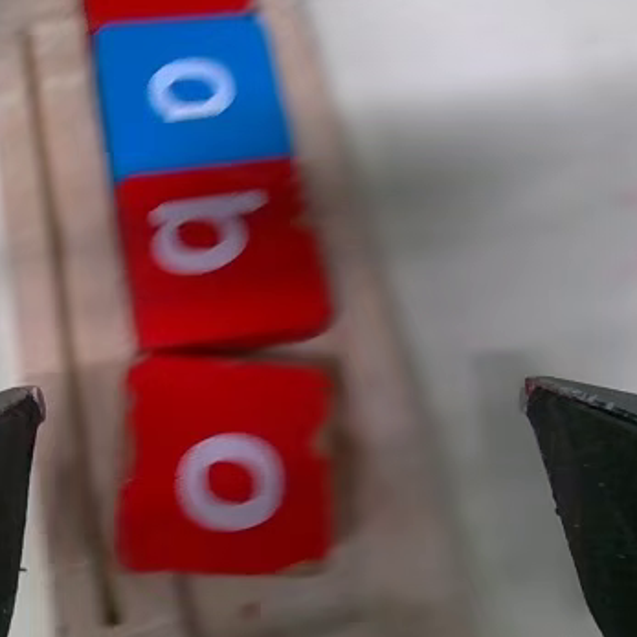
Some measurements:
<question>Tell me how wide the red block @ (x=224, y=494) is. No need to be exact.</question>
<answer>29 mm</answer>
